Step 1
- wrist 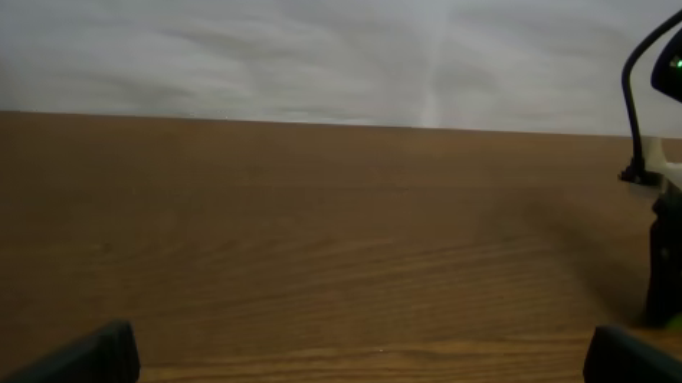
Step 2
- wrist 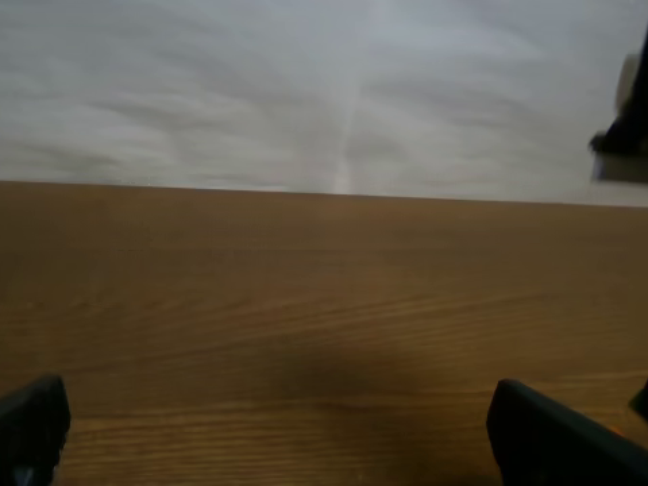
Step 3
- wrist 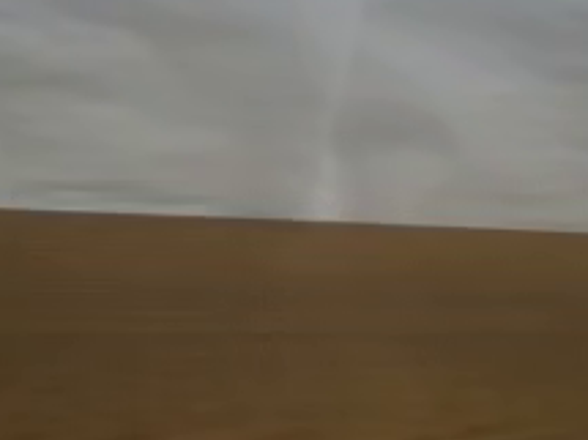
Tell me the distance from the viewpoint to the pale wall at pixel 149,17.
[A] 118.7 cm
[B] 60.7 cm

B

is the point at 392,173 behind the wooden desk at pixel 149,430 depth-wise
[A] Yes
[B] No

A

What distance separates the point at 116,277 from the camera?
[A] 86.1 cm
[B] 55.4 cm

B

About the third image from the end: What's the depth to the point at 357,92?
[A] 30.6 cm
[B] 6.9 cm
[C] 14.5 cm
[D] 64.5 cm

D

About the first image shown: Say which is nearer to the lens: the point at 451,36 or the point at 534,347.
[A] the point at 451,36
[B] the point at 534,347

B

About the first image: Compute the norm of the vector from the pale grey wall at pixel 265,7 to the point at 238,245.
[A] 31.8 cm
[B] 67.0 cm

A

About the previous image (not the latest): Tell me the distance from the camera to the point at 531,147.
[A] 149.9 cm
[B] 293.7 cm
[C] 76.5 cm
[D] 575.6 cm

C

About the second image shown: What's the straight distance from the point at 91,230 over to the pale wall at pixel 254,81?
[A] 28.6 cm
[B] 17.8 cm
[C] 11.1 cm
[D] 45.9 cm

A

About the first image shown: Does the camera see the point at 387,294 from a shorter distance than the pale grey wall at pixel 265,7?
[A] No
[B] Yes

B

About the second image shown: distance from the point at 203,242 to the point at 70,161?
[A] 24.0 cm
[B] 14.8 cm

A

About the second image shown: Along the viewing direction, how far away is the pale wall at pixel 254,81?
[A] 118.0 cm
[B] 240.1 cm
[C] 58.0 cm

C

